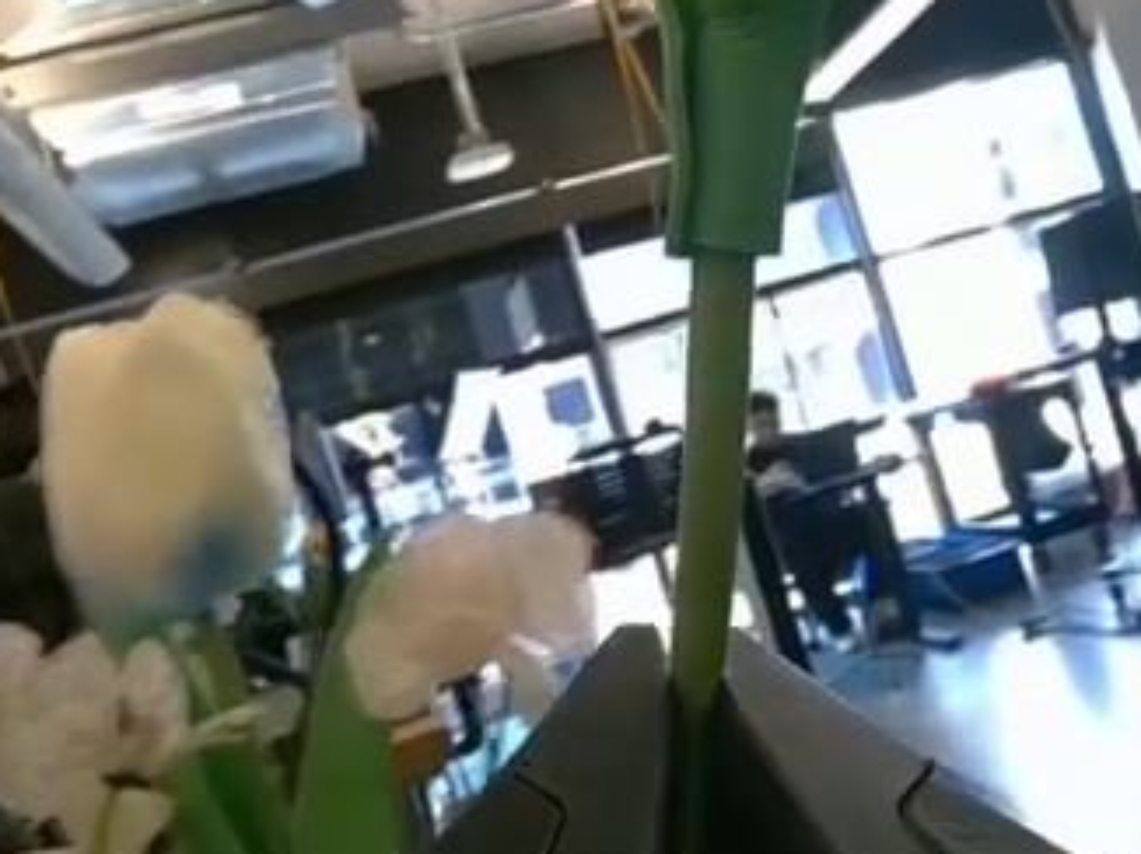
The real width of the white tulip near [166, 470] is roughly 1.4 inches.
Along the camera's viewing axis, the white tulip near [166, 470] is 6.4 inches out.
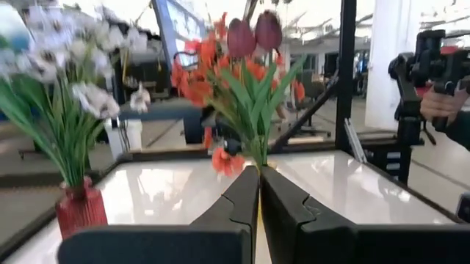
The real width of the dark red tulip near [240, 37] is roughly 1.3 inches.
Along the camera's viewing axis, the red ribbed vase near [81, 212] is 11.6 inches out.
